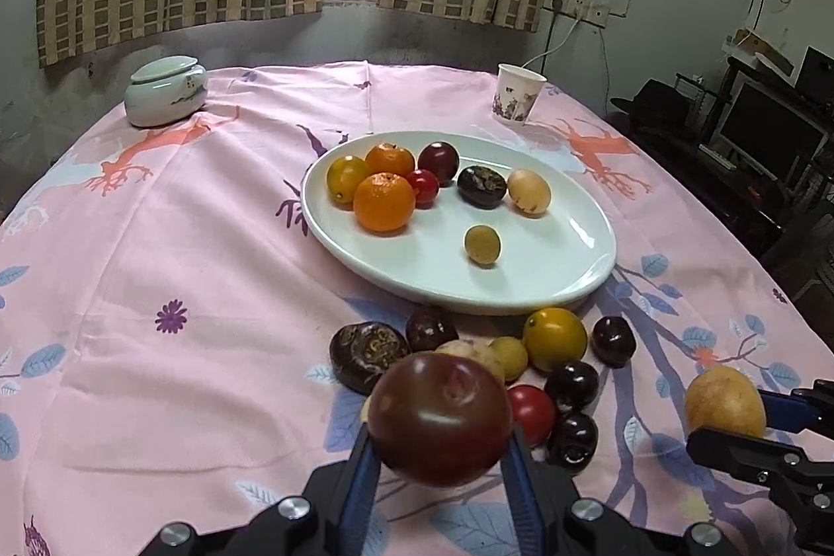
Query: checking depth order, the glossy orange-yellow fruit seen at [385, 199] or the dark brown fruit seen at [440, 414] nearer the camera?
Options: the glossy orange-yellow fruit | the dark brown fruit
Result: the dark brown fruit
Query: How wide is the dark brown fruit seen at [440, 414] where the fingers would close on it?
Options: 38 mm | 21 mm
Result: 38 mm
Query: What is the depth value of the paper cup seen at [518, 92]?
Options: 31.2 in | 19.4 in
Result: 19.4 in
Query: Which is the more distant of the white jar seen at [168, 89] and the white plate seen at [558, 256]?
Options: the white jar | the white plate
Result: the white jar
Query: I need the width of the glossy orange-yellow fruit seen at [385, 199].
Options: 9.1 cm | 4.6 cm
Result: 4.6 cm
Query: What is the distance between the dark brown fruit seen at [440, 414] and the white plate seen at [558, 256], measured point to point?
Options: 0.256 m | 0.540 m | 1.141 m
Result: 0.256 m
